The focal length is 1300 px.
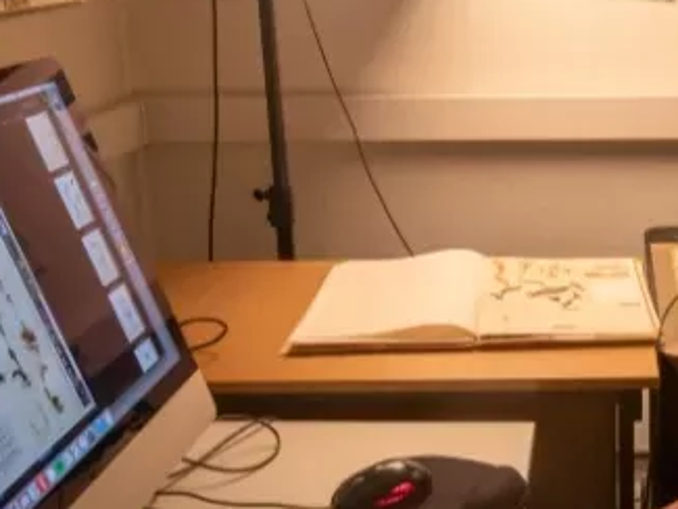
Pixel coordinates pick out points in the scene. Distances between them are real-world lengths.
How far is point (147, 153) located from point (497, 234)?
74 cm

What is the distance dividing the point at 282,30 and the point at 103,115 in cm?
39

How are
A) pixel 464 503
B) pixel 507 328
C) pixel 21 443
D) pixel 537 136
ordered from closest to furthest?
pixel 21 443
pixel 464 503
pixel 507 328
pixel 537 136

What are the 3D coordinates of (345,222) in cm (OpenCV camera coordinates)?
(2, -7, 277)

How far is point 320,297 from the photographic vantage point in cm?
191

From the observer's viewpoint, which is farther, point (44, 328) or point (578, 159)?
point (578, 159)

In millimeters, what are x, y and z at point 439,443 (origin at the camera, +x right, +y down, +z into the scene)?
(116, 217, 1493)

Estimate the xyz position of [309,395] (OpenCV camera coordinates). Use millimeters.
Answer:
(-34, 178, 1667)

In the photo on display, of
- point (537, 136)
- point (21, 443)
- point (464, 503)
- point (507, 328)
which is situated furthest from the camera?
point (537, 136)

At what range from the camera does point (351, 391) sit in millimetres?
1638

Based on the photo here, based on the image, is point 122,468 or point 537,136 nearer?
point 122,468

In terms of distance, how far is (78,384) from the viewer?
3.89 ft

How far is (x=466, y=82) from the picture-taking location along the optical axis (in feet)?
8.62

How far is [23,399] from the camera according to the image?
1.10m

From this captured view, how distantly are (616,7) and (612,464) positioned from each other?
1183 millimetres

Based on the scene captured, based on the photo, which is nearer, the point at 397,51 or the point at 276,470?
the point at 276,470

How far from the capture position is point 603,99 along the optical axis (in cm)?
257

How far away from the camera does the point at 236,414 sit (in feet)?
5.60

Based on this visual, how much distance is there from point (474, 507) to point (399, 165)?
149 centimetres

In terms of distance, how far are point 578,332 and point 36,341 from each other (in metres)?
0.79

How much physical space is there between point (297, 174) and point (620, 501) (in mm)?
1249

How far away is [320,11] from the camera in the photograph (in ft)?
8.65

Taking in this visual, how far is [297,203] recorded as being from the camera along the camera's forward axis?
2.77 m
